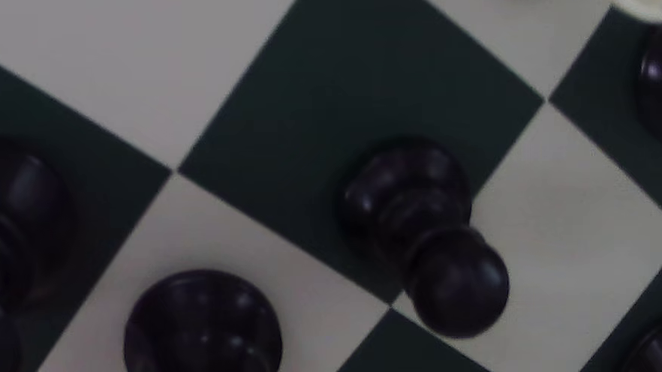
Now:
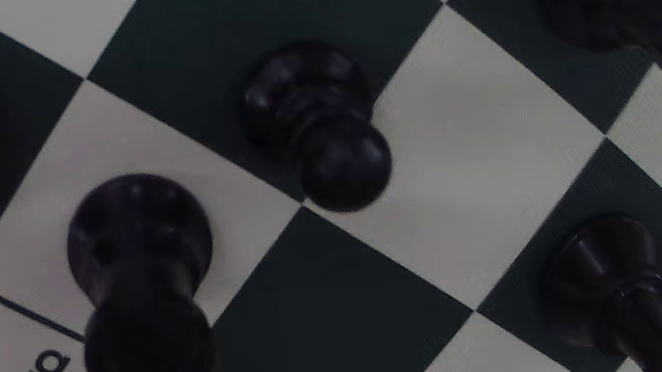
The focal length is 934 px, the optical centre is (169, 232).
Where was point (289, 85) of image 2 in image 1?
[393, 188]
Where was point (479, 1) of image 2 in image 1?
[578, 97]
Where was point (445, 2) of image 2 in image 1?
[546, 99]
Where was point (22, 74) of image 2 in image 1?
[106, 163]
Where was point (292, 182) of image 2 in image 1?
[386, 286]
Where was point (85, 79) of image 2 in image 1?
[174, 171]
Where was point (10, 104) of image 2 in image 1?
[91, 194]
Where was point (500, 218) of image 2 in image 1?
[580, 317]
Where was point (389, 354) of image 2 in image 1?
out of view
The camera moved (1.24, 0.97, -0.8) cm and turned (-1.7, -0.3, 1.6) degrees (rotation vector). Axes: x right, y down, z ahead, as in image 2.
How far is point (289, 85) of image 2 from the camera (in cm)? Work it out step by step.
Same point in image 1: (393, 188)
Lens distortion: small
Corrected for the turn = (393, 188) rotated by (1.7, 0.3, -1.6) degrees = (397, 154)
Parallax in x = 397 - 289 = 108 px
Pixels from centre = 397 - 169 = 228 px
Depth = (focal length * move right - pixels from centre * move ahead) / parallax = (934 * 1.24 - 228 * (-0.8)) / 108 = (1158.16 - (-182.4)) / 108 = 1340.56 / 108 = 12.4 cm
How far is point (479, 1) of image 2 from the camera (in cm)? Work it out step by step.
Same point in image 1: (578, 97)
Lens distortion: too large to triangulate
Depth ~ 12.3 cm
